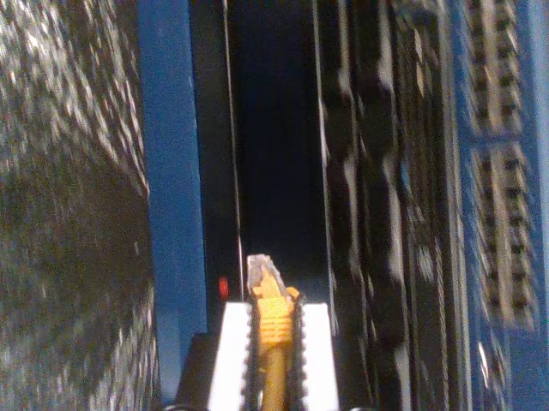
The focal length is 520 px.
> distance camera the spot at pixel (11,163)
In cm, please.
29.1 cm
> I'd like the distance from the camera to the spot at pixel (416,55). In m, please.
0.302 m
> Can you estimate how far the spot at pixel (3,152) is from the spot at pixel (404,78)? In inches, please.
9.0 in
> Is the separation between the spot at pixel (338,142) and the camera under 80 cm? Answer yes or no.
Yes
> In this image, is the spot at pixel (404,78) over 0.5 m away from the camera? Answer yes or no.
No
